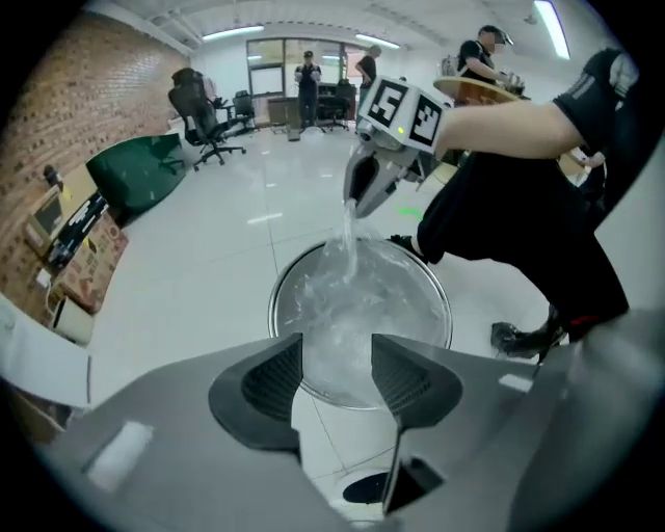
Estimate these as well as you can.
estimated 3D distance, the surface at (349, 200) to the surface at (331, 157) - 1.55 metres
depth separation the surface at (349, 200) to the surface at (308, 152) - 1.34 metres
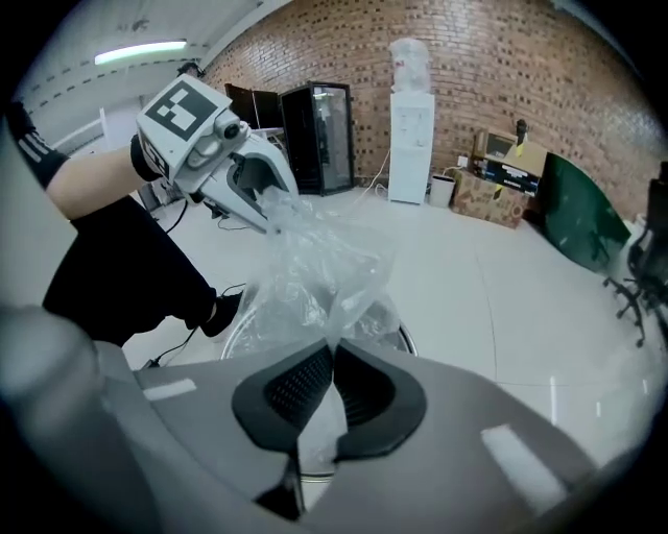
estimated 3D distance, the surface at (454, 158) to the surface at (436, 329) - 1.56 metres
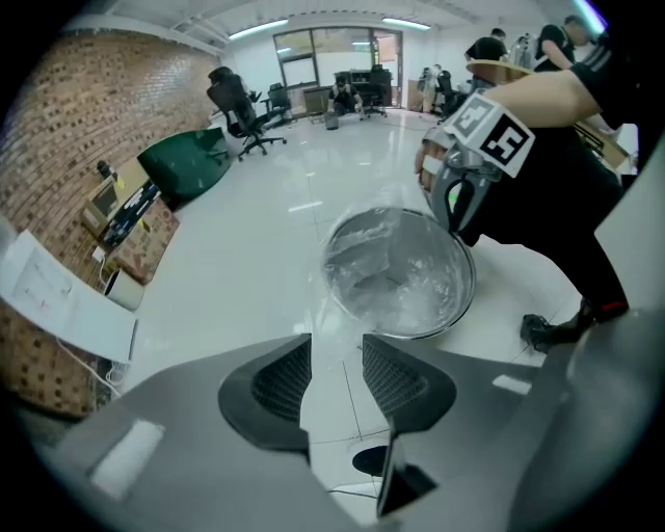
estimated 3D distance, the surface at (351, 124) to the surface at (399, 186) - 2.32 metres
